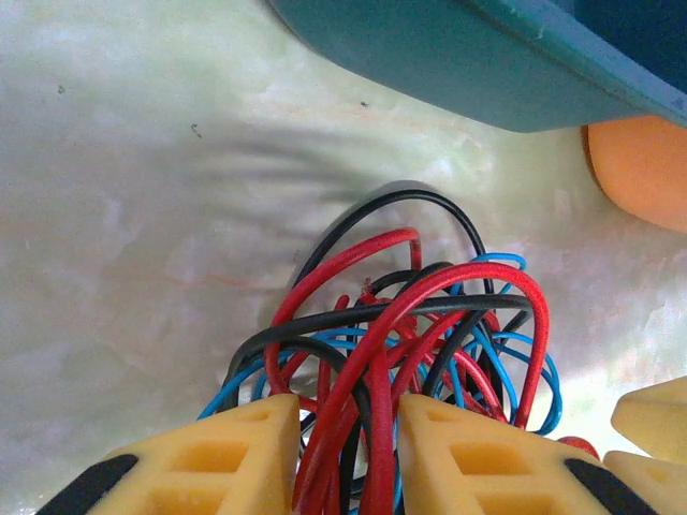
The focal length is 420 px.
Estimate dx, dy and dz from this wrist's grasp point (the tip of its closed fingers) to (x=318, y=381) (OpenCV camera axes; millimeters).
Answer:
(-8, 4, 20)

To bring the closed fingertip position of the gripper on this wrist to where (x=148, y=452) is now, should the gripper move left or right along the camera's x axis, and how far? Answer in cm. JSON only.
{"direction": "left", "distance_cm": 3.2}

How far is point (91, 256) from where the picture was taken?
3.74 inches

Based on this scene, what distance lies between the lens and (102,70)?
0.311ft

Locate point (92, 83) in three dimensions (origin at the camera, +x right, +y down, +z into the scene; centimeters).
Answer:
(-5.6, -3.9, 9.4)

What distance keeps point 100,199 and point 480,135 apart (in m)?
0.13

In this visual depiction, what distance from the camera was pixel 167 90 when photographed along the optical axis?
0.10 metres

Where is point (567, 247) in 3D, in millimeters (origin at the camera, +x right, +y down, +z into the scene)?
(102, -5, 192)

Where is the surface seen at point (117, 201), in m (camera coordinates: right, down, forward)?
(-0.053, -0.013, 0.097)

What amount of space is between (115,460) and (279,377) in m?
0.04

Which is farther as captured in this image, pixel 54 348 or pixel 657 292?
pixel 657 292

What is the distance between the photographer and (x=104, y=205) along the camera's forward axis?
0.315ft

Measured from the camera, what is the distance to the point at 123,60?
0.10m

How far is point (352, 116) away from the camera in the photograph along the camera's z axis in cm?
13.0

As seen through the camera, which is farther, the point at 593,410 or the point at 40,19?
the point at 593,410

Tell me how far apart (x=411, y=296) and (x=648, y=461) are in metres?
0.09

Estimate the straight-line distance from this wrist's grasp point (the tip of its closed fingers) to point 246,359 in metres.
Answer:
0.03

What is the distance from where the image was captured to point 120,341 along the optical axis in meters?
0.10

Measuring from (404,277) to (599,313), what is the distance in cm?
13.2

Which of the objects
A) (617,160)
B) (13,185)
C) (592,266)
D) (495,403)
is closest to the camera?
(13,185)

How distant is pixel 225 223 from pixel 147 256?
0.02 metres

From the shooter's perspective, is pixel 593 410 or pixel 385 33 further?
pixel 593 410

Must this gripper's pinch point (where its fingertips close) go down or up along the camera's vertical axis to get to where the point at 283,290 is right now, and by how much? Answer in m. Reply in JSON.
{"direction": "up", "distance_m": 0.020}

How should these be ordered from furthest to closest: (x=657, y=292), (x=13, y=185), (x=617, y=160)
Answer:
(x=657, y=292), (x=617, y=160), (x=13, y=185)

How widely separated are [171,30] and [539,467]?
11.9 centimetres

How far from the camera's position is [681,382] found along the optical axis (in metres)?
0.15

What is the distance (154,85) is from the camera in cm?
10.0
